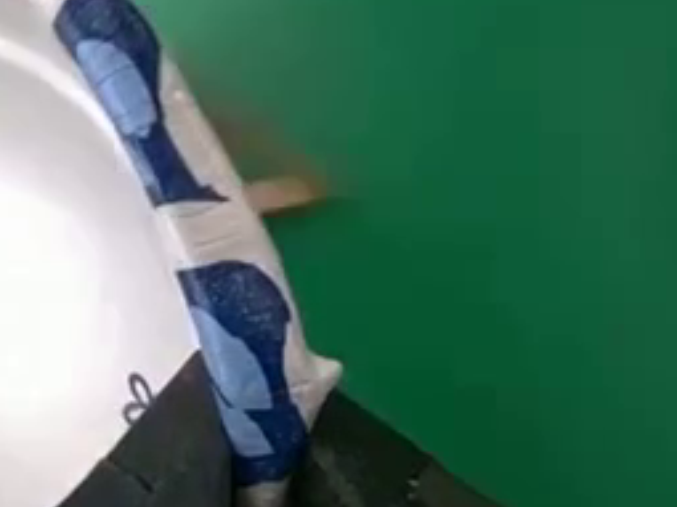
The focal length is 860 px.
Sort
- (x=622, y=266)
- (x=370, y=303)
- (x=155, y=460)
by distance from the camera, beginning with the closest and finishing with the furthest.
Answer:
1. (x=155, y=460)
2. (x=622, y=266)
3. (x=370, y=303)

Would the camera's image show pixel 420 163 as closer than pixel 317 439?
No

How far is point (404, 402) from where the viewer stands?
18.78 inches

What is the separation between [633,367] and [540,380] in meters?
0.042

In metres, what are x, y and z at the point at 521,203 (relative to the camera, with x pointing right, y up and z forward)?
(0.092, 0.027, 0.476)

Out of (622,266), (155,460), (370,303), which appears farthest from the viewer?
(370,303)

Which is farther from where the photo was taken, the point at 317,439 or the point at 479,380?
the point at 479,380

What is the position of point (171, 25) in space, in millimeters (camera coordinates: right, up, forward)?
(-128, 174, 639)

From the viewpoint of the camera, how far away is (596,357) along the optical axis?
43.9cm

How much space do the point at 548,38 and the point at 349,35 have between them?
0.126 m

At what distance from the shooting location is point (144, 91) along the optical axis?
0.276 feet

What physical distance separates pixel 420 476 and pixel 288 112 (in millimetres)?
504

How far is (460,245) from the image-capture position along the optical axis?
486mm

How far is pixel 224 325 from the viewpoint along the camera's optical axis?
82 mm

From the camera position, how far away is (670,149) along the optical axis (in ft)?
1.471

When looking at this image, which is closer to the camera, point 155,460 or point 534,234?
point 155,460

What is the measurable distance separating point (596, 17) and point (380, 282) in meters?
0.180

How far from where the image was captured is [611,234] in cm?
45.1

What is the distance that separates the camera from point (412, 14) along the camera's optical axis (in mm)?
539

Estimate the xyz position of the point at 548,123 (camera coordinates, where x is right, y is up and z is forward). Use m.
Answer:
(0.106, 0.069, 0.481)

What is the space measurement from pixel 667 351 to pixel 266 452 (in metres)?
0.377

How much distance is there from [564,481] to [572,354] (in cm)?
6.0

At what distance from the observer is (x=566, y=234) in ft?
1.514
